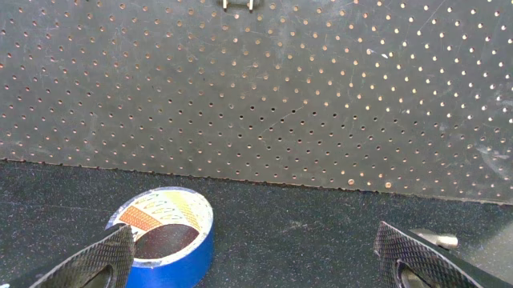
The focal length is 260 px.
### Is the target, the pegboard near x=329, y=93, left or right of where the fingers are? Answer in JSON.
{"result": "right"}

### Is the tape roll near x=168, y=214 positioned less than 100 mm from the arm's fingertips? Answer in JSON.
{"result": false}

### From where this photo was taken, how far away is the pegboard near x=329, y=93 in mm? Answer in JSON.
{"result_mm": 315}

